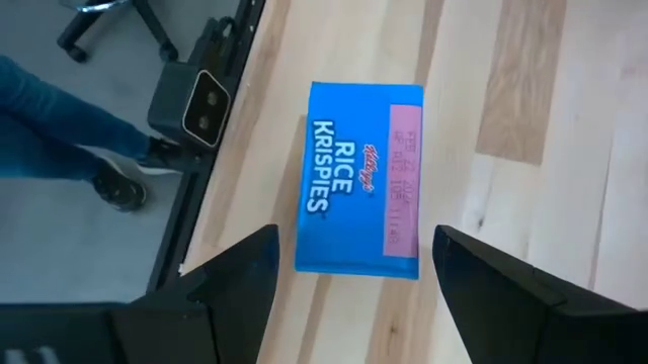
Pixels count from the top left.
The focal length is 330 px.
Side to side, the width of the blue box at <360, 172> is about 4.2 cm.
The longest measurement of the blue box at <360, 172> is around 6.9 cm.
